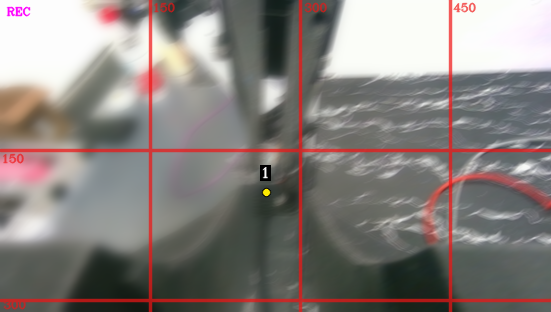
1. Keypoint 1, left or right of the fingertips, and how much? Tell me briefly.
Estimate: 0.1 in to the right.
